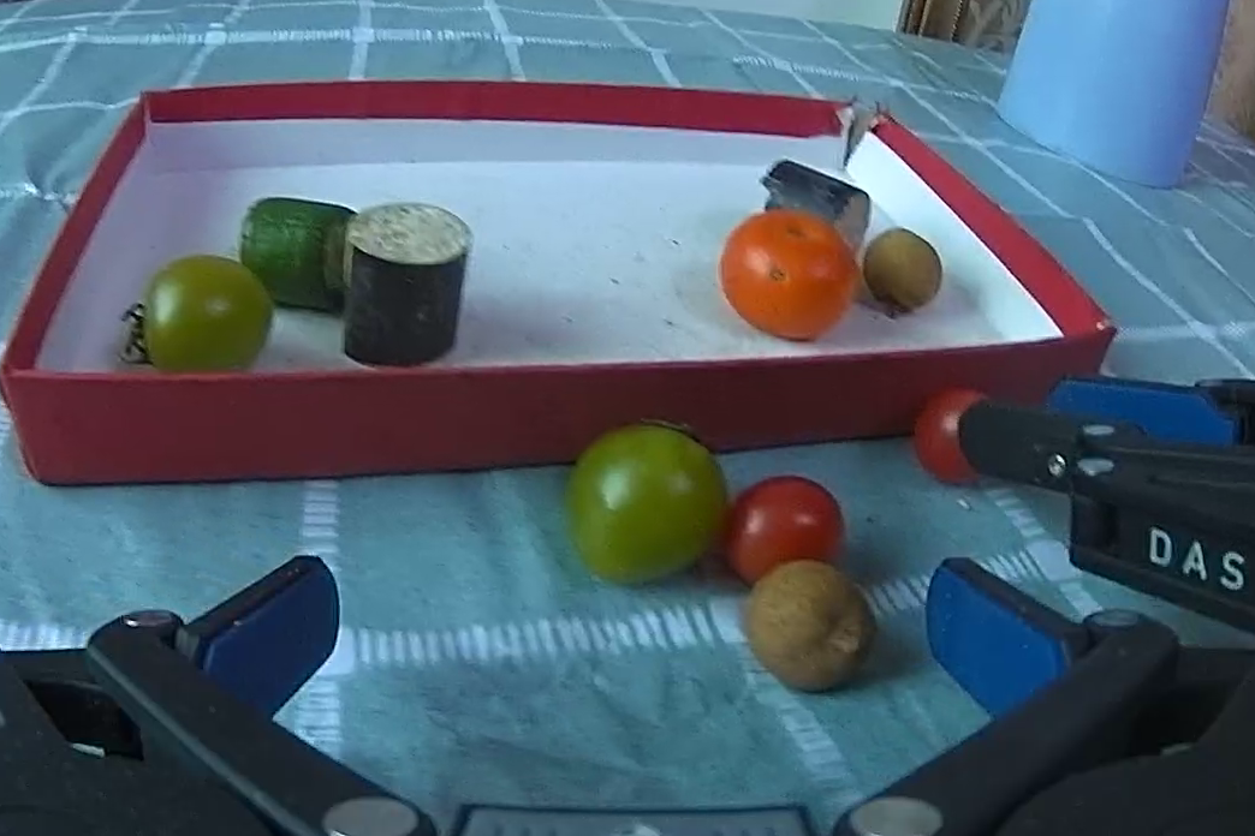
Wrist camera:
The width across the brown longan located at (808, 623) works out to 1 inch.
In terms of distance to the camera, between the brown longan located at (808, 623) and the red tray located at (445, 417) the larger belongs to the red tray.
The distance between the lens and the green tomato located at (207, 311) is 8 inches.
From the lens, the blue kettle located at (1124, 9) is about 19 inches away.
